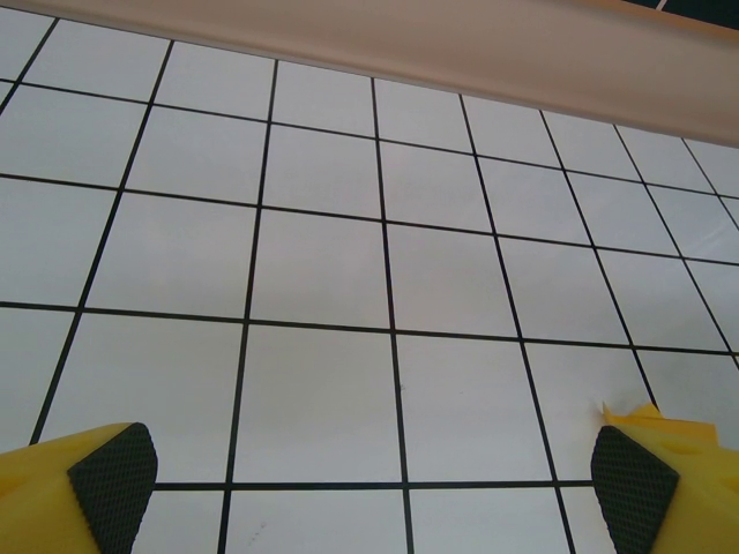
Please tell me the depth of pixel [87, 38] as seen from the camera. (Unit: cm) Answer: Looks like 41.2 cm.
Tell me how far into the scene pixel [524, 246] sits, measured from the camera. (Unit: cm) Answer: That's 39.5 cm.
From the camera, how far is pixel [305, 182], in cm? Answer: Pixel [305, 182] sits about 37.7 cm away.
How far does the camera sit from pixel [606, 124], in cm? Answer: About 54.3 cm from the camera.
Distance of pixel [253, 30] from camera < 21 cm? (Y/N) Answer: N.
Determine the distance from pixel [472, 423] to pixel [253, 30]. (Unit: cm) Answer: About 43.6 cm.
